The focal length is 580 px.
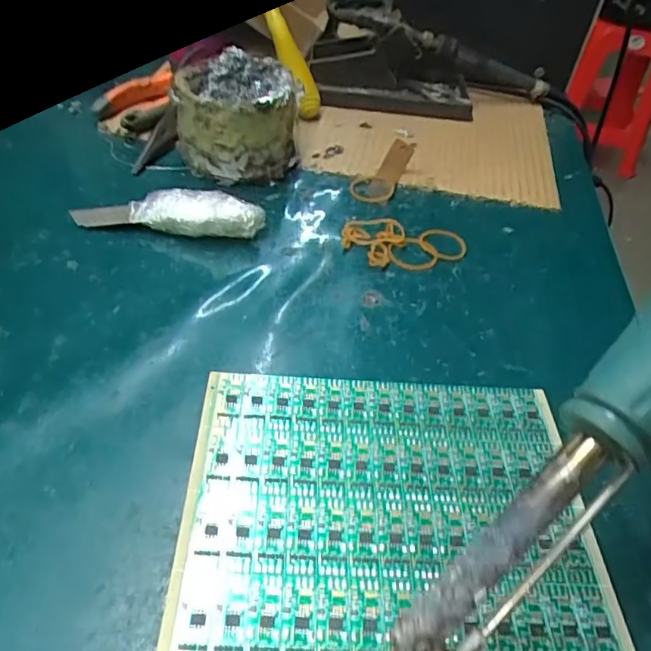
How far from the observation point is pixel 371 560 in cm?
22.2

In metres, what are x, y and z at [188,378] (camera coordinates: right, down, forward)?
(-0.067, 0.026, 0.284)

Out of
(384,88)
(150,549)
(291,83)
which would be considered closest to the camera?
(150,549)

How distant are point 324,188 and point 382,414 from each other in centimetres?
20.5

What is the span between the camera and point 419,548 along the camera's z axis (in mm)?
226

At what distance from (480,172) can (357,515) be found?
0.486m

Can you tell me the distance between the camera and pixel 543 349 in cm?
31.8

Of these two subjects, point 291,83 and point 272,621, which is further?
point 291,83

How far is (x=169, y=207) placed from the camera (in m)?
0.357

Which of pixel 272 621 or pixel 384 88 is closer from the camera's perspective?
pixel 272 621

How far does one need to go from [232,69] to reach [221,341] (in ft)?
0.642

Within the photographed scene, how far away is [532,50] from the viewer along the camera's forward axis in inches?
26.23

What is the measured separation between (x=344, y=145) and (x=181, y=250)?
175 mm

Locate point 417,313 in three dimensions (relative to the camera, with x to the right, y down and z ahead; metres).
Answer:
(0.053, -0.007, 0.331)

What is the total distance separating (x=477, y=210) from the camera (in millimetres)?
418

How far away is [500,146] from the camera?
597 mm

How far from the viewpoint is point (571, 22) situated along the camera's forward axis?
2.239 ft

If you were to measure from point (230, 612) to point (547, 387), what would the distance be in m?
0.186

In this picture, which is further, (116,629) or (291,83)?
(291,83)

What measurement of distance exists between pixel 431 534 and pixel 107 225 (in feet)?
0.872

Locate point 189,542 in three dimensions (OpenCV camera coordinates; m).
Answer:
(-0.052, 0.083, 0.221)

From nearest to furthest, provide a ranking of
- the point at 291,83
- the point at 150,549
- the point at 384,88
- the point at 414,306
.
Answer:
the point at 150,549
the point at 414,306
the point at 291,83
the point at 384,88

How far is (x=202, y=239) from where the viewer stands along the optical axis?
1.175 ft
